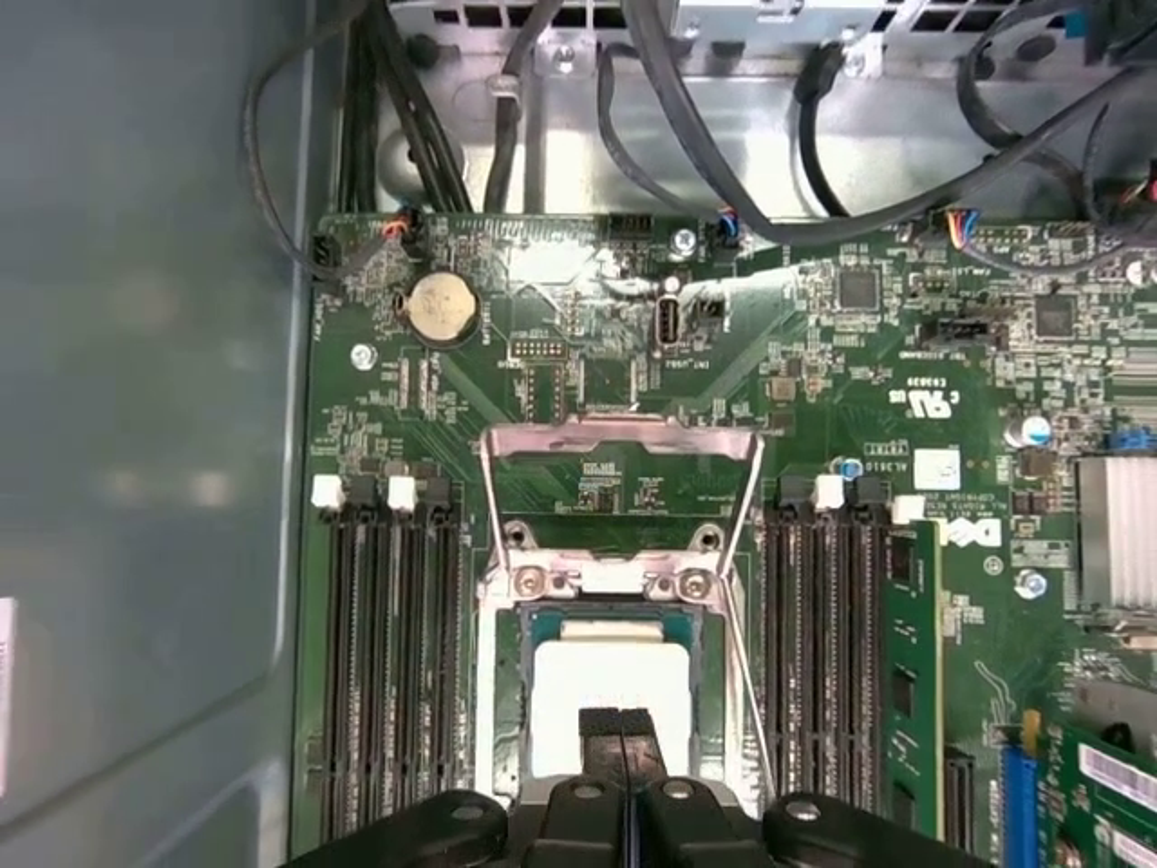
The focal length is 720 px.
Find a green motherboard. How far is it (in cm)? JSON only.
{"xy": [845, 429], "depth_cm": 20.9}
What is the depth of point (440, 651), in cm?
20.3
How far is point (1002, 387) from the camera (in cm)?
20.9
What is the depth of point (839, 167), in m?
0.23
